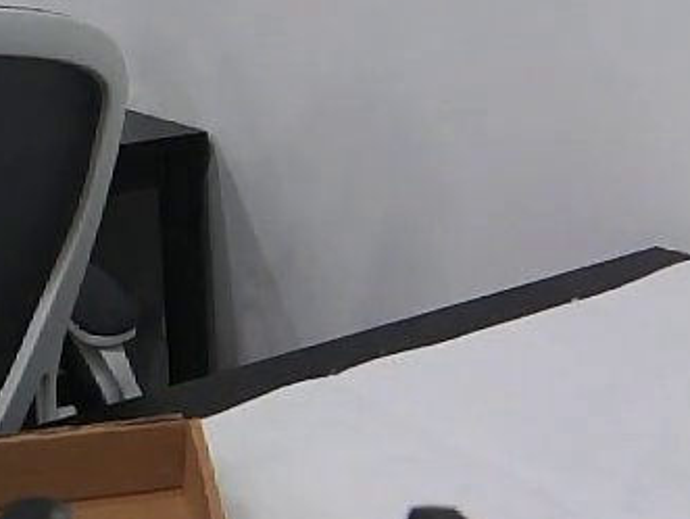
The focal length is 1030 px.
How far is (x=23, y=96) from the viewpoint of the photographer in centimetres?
74.0

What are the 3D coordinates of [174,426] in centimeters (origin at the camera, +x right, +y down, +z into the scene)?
(-8.8, 8.6, 52.1)

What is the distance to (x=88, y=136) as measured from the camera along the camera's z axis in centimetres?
79.6

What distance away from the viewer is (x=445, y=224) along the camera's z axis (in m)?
1.15

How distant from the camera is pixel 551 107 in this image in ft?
3.27

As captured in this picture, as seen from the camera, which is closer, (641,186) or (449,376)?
(449,376)

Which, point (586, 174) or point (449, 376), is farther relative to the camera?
point (586, 174)

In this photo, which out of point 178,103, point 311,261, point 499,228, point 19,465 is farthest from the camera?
point 178,103

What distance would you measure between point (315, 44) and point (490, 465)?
78.7cm

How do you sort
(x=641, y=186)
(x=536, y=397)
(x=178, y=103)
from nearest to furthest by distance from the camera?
(x=536, y=397) → (x=641, y=186) → (x=178, y=103)

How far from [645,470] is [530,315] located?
0.753 ft

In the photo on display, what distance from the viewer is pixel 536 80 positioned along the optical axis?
1003mm

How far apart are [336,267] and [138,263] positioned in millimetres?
362

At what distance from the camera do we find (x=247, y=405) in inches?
24.79

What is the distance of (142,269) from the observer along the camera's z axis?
1535 mm

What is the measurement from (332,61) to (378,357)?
1.986ft

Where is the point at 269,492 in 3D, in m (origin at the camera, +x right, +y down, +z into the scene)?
(-0.039, 0.122, 0.530)

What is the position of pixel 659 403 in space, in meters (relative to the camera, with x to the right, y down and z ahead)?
(0.184, 0.086, 0.635)

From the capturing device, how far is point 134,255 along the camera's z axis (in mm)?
1521

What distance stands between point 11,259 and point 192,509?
370 mm

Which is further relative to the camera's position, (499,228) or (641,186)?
(499,228)

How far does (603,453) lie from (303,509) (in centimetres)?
17.0

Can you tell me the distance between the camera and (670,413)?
61.9cm
